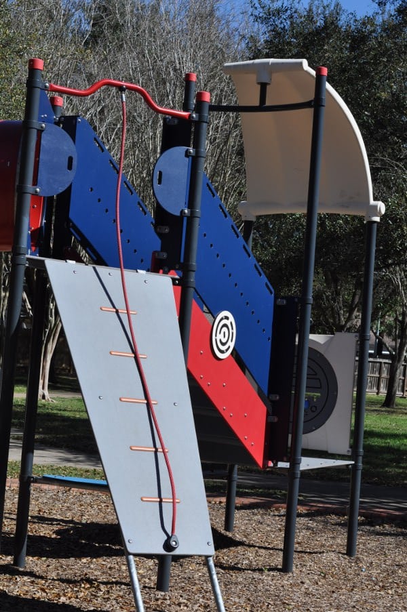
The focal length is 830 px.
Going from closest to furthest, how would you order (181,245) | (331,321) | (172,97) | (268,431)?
1. (181,245)
2. (268,431)
3. (172,97)
4. (331,321)

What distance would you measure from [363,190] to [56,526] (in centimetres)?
338

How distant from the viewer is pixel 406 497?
29.6 ft

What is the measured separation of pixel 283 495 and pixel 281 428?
3.00 metres

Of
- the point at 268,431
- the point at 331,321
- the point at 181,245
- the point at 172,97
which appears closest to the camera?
the point at 181,245

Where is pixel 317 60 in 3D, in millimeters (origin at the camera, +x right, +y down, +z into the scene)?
(2585, -5554, 18750)

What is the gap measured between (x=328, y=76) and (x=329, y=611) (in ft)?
50.4

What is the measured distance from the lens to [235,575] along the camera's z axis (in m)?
5.16

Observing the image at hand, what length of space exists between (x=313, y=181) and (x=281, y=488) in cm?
457

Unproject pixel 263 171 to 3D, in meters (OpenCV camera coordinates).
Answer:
(0.49, -1.10, 6.73)

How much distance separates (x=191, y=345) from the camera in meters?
5.07

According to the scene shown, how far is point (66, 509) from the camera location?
694cm

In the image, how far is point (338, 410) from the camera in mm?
6102

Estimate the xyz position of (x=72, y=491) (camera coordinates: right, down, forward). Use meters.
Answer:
(-1.24, 1.76, 7.83)

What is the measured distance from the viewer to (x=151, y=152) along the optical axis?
17.1m

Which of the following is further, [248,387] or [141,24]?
[141,24]

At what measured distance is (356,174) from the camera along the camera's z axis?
20.1ft

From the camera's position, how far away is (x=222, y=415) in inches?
211

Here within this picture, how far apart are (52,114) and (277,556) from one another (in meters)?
3.39

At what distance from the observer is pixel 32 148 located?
14.1 ft

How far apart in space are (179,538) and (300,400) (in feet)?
6.15

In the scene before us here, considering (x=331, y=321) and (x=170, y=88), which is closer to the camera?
(x=170, y=88)

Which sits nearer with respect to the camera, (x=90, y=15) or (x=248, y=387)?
(x=248, y=387)
